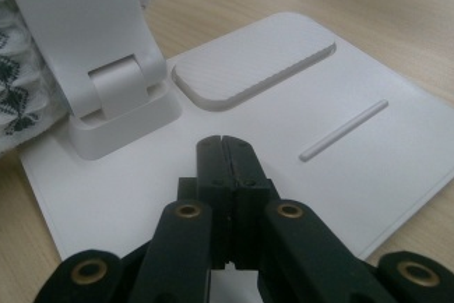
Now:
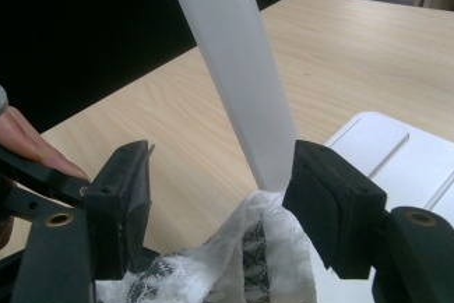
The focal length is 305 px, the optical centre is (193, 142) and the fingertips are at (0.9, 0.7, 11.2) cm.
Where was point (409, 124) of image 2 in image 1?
[336, 33]
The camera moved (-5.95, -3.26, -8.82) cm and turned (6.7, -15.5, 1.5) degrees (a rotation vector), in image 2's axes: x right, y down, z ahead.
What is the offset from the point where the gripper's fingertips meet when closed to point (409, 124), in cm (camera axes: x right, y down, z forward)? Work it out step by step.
In image 1: (336, 33)
Lens distortion: small
Corrected for the turn = (336, 33) rotated by (-6.7, 15.5, -1.5) degrees = (443, 50)
Shift in y = 50 - 124 = -74 px
Pixels from centre = 50 - 142 = -92 px
Depth = (focal length * move down - pixels from centre * move ahead) / shift = (305 * (-3.26) - (-92) * (-8.82)) / (-74) = (-994.3 - 811.44) / (-74) = -1805.74 / (-74) = 24.4 cm
Right of the camera ≈ 17.5 cm
Down from the camera ≈ -1.4 cm
From the fingertips = (right, down, depth) - fingertips = (17.5, -1.4, 24.4) - (0.9, 0.7, 11.2) = (16.6, -2.1, 13.2) cm
Between the fingers? no
